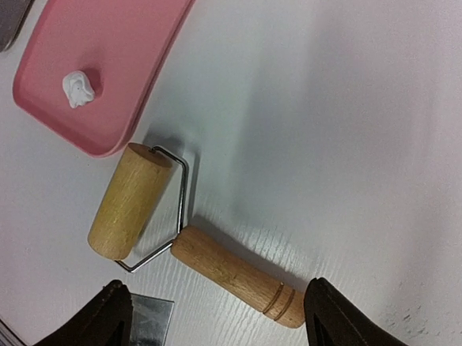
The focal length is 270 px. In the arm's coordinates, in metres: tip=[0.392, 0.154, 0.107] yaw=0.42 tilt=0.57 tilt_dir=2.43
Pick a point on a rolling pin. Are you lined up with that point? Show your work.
Rolling pin: pixel (121, 219)
Spot straight below the gripper: (262, 231)
Offset right in the image ≈ -0.104 m
Offset up in the image ≈ 0.009 m
Image right, in the arm's axes = (cos(yaw), sin(yaw)) = (cos(0.42), sin(0.42)) = (0.913, 0.408)
Image up, in the arm's axes = (-sin(yaw), cos(yaw)) = (-0.408, 0.913)
Move = offset right × image right + offset up × image up = -0.104 × (0.913, 0.408) + 0.009 × (-0.408, 0.913) = (-0.099, -0.034) m
Goal = tip + move = (0.392, 0.154) + (-0.099, -0.034) = (0.293, 0.120) m
Length of the move = √((-0.099)² + (-0.034)²) = 0.105 m
Lined up (within 0.02 m)? 0.105 ≥ 0.02, so no
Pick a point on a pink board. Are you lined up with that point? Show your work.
Pink board: pixel (109, 24)
Spot straight below the gripper: (262, 231)
Offset right in the image ≈ -0.152 m
Offset up in the image ≈ 0.201 m
Image right, in the arm's axes = (cos(yaw), sin(yaw)) = (cos(0.42), sin(0.42)) = (0.913, 0.408)
Image up, in the arm's axes = (-sin(yaw), cos(yaw)) = (-0.408, 0.913)
Move = offset right × image right + offset up × image up = -0.152 × (0.913, 0.408) + 0.201 × (-0.408, 0.913) = (-0.221, 0.121) m
Goal = tip + move = (0.392, 0.154) + (-0.221, 0.121) = (0.171, 0.275) m
Length of the move = √((-0.221)² + 0.121²) = 0.252 m
Lined up (within 0.02 m)? 0.252 ≥ 0.02, so no
